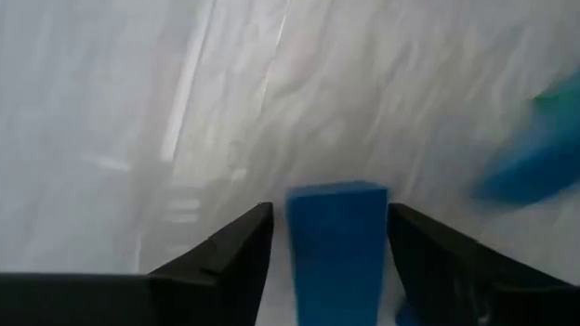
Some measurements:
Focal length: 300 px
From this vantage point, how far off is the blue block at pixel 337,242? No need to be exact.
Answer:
4 in.
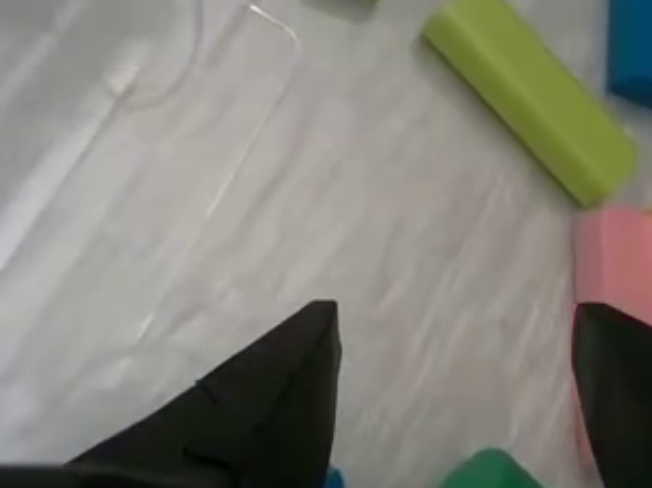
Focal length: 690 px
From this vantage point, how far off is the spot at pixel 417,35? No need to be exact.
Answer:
8 in.
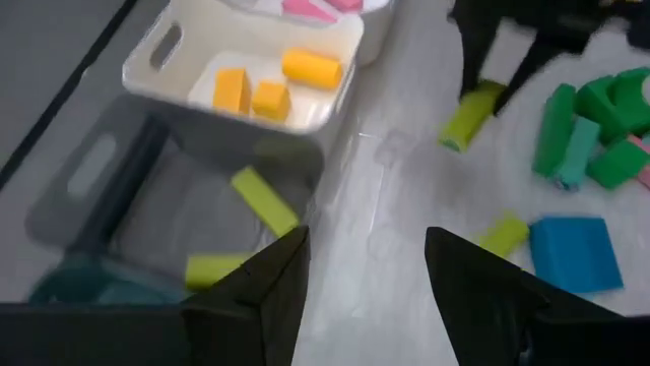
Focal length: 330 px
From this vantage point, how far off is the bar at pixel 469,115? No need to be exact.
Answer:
10 in.
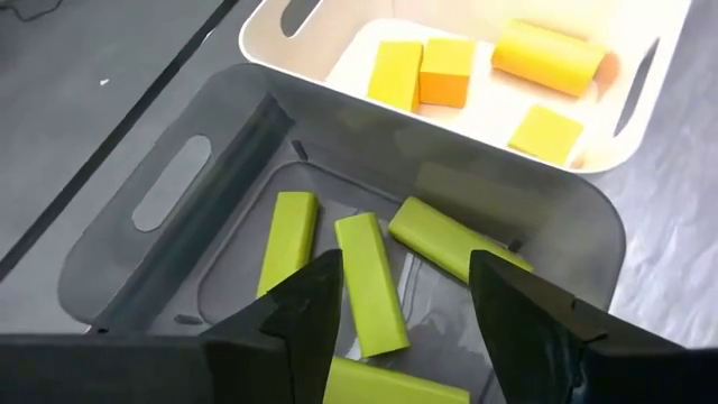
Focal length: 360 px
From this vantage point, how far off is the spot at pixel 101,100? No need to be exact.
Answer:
61 in.
